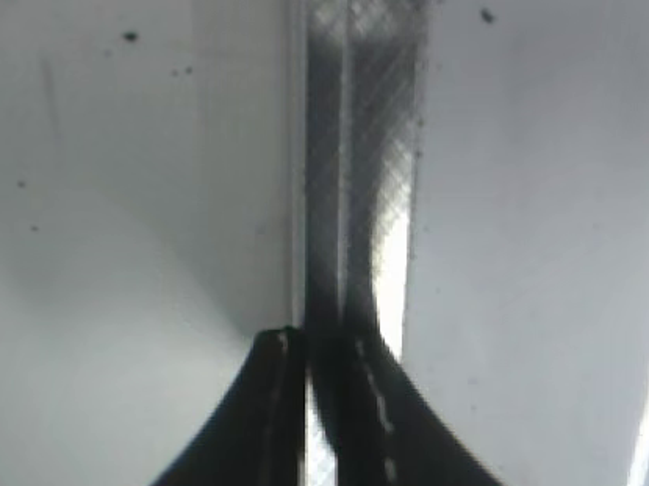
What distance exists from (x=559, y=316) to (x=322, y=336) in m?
0.039

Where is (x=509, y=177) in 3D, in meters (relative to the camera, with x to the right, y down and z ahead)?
(0.027, -0.010, 0.115)

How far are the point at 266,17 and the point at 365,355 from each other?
0.156 ft

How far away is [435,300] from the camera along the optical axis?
0.403ft

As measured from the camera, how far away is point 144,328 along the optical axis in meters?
0.119

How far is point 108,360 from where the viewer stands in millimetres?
121

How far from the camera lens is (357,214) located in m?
0.112

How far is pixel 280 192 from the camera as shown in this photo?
11.2 cm

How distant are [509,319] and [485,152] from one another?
30mm

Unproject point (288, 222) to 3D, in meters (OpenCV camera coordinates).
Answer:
(-0.005, -0.003, 0.115)

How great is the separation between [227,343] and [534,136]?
0.185 ft

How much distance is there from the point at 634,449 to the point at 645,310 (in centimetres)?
3.0

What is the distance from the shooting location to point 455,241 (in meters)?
0.118

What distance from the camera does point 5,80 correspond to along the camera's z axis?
0.323 ft

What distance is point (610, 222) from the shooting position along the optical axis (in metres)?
0.121

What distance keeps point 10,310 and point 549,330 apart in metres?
0.085

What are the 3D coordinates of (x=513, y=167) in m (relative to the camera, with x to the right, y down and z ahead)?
(0.028, -0.011, 0.114)

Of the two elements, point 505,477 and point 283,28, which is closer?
point 283,28

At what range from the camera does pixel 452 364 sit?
0.129m
